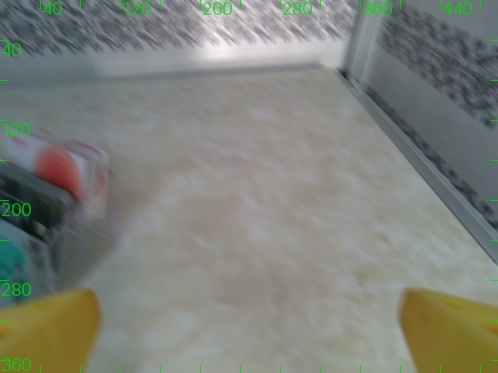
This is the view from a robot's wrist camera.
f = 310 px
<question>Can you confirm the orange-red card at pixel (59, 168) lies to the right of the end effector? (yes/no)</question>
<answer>no</answer>
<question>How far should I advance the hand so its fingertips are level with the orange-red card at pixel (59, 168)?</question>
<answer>13.8 cm</answer>
